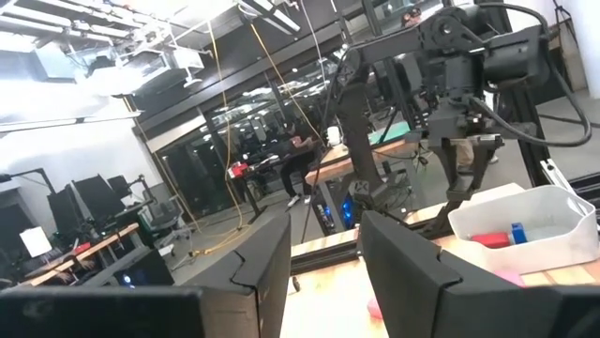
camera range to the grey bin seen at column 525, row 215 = 0.59 metres
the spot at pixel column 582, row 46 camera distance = 3.60 metres
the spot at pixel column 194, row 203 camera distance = 5.27 metres
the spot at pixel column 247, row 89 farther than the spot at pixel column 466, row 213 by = 4.03 metres
